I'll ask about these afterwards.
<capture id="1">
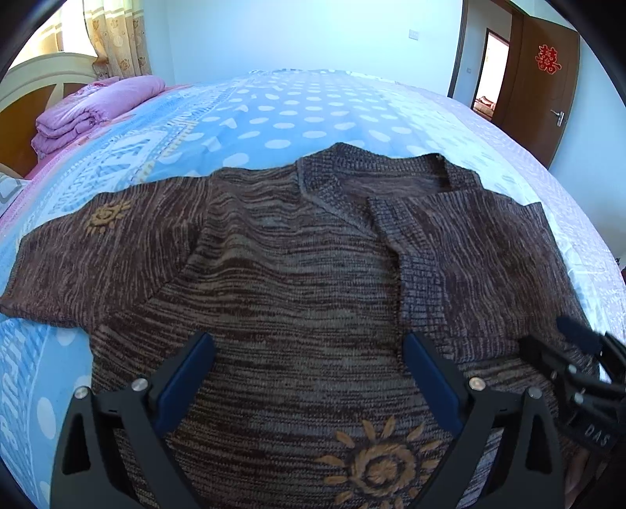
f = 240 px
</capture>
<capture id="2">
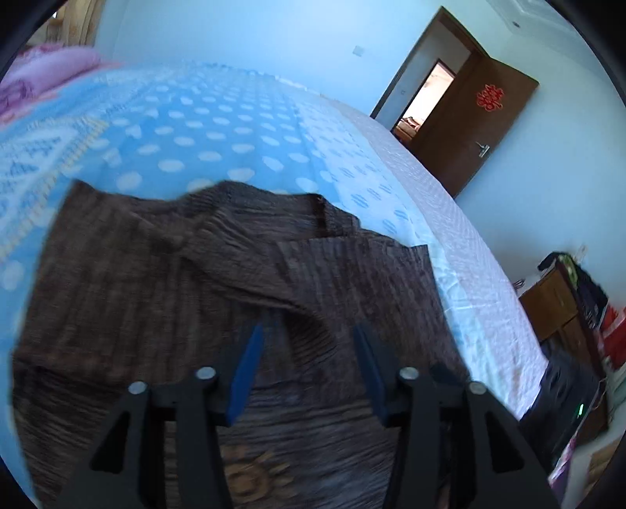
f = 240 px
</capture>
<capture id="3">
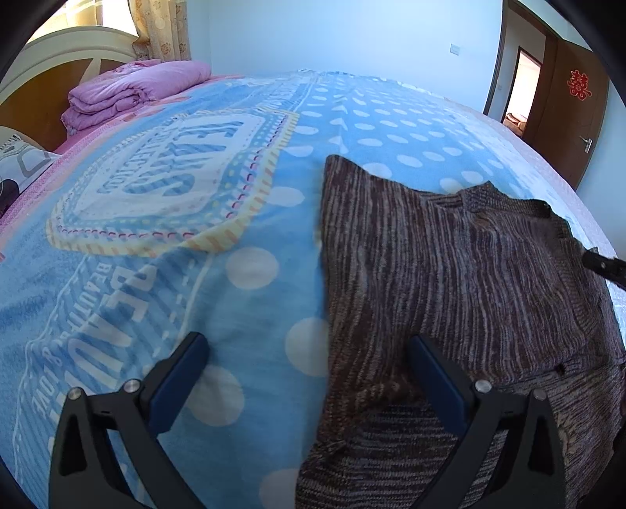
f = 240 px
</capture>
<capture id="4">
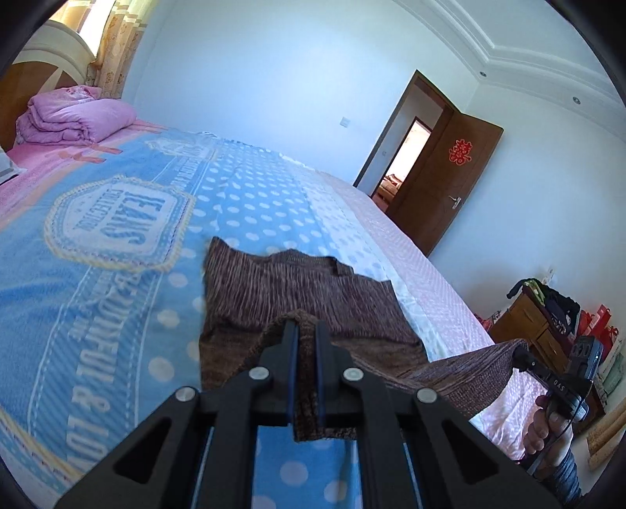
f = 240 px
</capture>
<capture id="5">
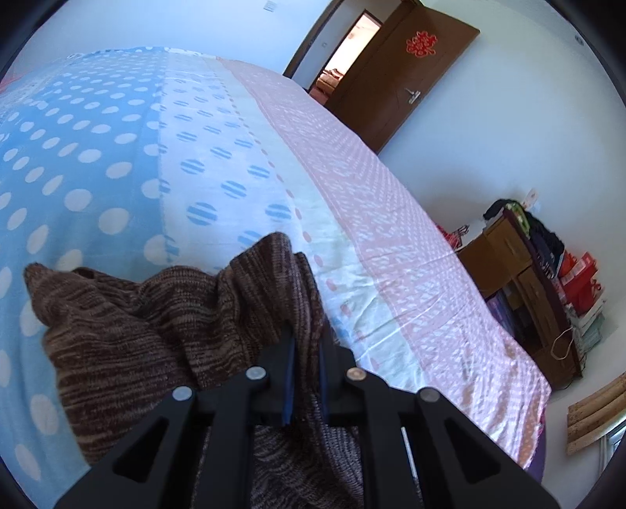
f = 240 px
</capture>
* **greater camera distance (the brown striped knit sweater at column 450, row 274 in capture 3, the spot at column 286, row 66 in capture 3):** The spot at column 286, row 66 in capture 3.
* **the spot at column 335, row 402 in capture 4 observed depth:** 6.5 centimeters.
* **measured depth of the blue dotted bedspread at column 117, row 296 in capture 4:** 23.2 centimeters.
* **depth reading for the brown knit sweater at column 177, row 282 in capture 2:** 14.8 centimeters.
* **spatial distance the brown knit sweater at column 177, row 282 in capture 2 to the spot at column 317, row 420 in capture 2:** 13.2 centimeters.
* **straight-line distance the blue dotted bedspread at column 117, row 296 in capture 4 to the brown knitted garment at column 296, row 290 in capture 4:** 28.3 centimeters.
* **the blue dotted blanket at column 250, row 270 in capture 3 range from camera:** 12.8 centimeters.
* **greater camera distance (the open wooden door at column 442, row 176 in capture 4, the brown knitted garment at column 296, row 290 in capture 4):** The open wooden door.
